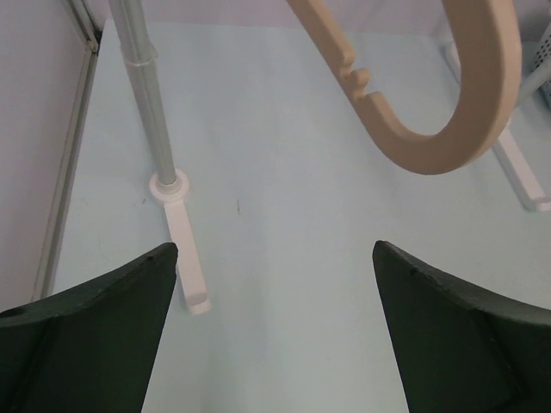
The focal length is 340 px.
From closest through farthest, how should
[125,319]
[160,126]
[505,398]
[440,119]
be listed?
[505,398], [125,319], [160,126], [440,119]

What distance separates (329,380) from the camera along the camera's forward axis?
1.421 feet

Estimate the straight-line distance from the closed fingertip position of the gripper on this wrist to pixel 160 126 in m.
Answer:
0.263

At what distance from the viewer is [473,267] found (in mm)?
515

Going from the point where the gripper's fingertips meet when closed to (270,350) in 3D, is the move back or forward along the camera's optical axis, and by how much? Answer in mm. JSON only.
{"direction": "forward", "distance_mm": 290}

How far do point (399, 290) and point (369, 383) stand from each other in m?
0.385

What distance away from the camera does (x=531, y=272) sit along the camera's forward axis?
0.522 metres

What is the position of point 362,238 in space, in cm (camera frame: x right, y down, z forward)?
(12.9, 4.5, 51.3)

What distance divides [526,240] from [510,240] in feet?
0.091

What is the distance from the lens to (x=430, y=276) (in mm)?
100

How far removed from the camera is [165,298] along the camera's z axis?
13.5 cm

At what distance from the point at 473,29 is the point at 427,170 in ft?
0.181

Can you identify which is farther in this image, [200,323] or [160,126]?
[200,323]

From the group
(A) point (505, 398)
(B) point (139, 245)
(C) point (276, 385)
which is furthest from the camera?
(B) point (139, 245)

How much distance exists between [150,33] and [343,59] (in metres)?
0.588

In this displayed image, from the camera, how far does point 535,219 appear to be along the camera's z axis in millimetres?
559

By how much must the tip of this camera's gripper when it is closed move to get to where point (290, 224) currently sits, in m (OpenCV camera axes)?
(0.020, 0.005, 0.360)

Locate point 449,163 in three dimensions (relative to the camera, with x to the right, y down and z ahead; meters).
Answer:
(0.067, -0.018, 0.130)

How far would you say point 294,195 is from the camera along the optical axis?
528 millimetres

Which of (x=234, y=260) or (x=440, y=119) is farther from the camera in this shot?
(x=440, y=119)

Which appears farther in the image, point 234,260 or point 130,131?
point 130,131

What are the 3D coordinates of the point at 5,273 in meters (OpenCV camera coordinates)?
(-0.337, 0.079, 0.411)

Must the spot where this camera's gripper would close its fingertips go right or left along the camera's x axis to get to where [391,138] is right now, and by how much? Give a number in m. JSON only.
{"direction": "right", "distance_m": 0.053}

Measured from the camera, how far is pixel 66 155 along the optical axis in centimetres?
53.0

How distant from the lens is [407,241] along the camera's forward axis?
0.519 m

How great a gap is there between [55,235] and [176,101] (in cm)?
28.1

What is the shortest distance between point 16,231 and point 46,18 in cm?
32.7
